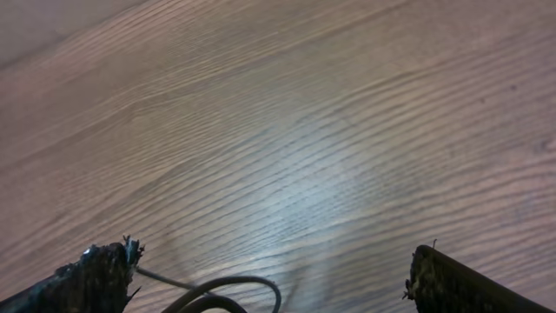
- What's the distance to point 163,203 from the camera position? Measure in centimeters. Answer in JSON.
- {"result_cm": 31.6}
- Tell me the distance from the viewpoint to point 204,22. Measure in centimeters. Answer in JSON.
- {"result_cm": 36.6}
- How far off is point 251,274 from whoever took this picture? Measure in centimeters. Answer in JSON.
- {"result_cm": 28.2}
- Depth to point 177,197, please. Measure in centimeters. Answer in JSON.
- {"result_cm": 31.5}
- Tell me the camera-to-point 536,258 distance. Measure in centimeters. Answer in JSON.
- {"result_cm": 24.4}
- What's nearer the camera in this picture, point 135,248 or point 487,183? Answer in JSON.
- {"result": "point 487,183"}
